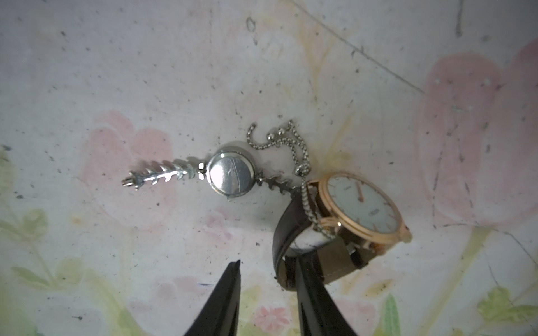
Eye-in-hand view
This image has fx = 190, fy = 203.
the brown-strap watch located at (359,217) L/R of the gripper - Right.
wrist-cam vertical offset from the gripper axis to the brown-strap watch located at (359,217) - Up by 3.5 cm.
